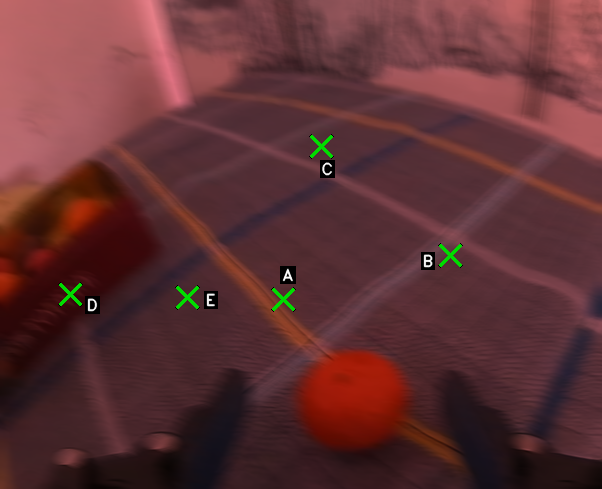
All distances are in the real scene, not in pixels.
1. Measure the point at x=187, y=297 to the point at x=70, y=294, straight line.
90 mm
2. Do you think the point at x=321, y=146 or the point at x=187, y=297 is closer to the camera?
the point at x=187, y=297
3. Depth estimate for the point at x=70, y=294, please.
187 mm
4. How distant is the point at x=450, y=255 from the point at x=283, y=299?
96 mm
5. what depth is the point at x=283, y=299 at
175 mm
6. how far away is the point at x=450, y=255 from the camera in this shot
177 mm
